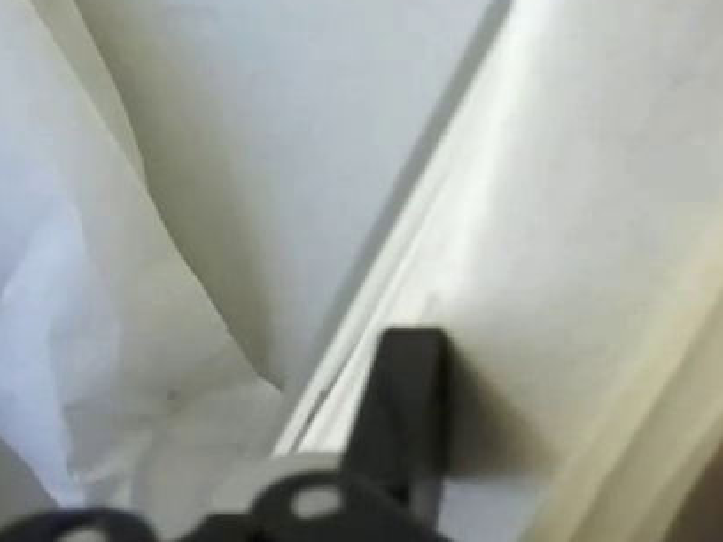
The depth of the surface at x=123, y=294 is 35 cm.
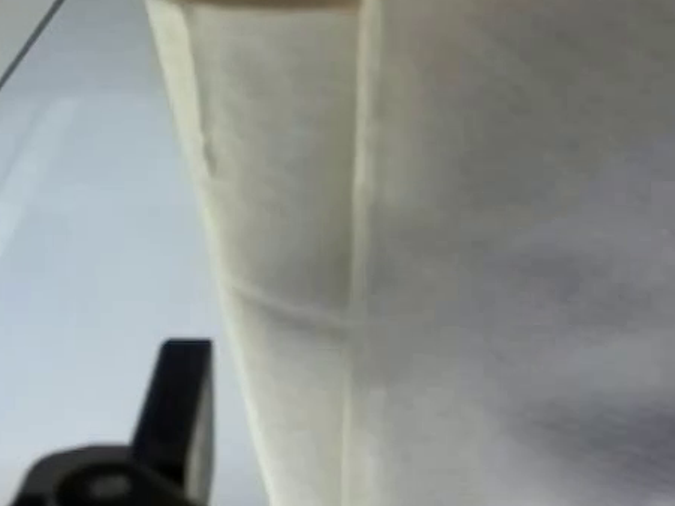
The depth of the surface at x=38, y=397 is 45 cm.
